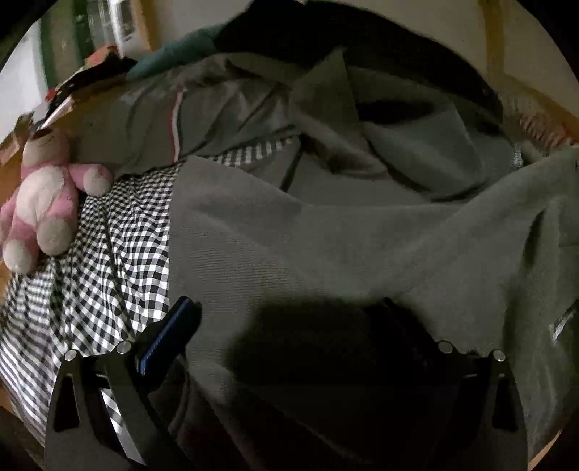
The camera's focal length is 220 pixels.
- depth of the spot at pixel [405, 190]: 0.193 m
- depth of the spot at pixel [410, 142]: 0.194 m
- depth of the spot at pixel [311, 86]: 0.205 m
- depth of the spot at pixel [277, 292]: 0.106 m
